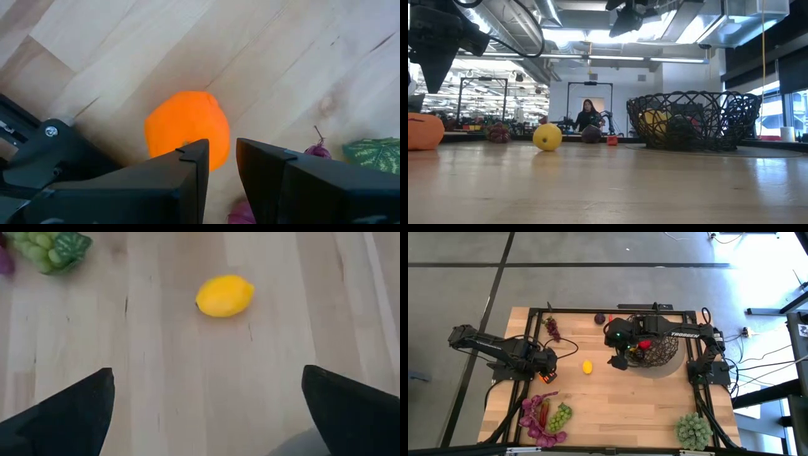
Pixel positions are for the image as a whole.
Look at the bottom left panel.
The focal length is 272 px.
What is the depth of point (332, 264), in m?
0.34
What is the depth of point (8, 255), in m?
0.41
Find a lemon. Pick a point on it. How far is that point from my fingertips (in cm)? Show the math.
Where the fingertips would meet: pixel (211, 381), depth ≈ 10.9 cm
Lemon: pixel (225, 297), depth ≈ 31.7 cm
Forward = object depth - fingertip depth = 31.7 - 10.9 = 20.8 cm
Right of the fingertips ≈ 3.7 cm
Down from the fingertips ≈ -6.2 cm
Straight-line distance = √(forward² + right² + down²) = √(20.8² + 3.7² + (-6.2)²) = 22.0 cm
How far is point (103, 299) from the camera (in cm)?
38.7
